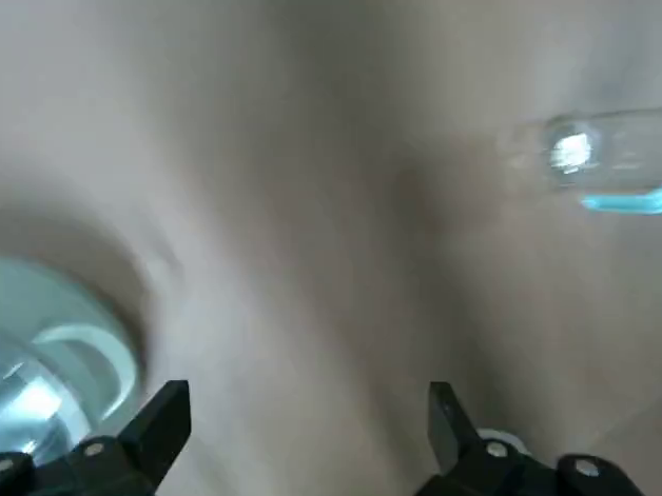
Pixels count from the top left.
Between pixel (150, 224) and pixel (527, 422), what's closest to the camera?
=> Pretty sure it's pixel (150, 224).
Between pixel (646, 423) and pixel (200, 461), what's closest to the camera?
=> Pretty sure it's pixel (200, 461).
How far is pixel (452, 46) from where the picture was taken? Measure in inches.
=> Somewhere near 16.5 inches.
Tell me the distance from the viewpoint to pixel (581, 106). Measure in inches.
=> Somewhere near 18.4 inches.
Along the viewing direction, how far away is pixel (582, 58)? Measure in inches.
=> I'd estimate 18.0 inches.
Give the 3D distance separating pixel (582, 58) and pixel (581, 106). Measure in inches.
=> approx 2.0 inches
